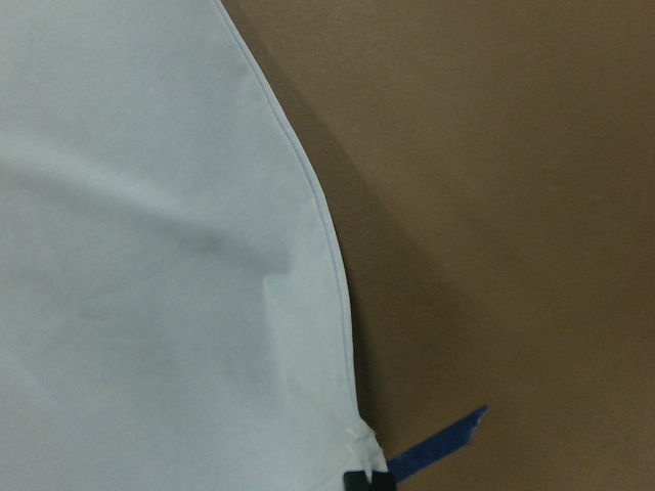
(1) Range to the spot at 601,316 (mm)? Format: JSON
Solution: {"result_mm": 204}
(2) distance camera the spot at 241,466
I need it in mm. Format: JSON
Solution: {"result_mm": 221}
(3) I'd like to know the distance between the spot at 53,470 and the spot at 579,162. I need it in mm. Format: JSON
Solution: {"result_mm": 293}
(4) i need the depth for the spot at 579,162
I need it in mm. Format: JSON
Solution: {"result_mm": 213}
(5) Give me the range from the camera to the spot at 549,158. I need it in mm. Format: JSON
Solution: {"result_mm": 215}
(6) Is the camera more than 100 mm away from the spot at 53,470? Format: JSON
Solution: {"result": true}
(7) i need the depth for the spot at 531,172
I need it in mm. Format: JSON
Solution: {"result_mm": 216}
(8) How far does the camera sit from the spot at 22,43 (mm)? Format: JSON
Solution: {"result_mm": 268}
